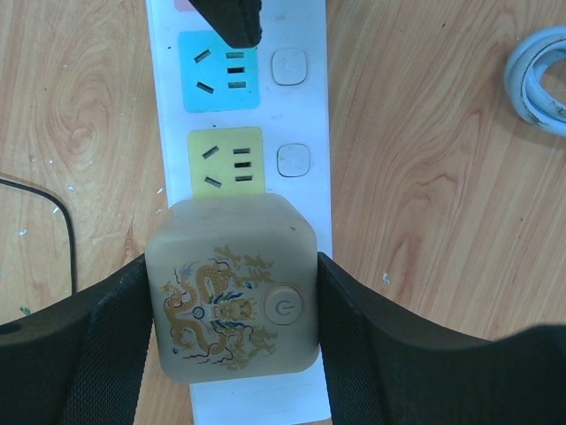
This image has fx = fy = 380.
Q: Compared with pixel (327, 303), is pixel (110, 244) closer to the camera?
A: No.
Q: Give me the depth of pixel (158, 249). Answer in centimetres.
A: 11.6
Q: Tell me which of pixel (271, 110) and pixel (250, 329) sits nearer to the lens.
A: pixel (250, 329)
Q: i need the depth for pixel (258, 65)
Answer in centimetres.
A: 16.8
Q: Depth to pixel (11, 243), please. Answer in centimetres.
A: 18.7
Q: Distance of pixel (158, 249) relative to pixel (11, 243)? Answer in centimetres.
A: 12.6
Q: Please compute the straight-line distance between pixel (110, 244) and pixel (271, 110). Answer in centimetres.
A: 11.1
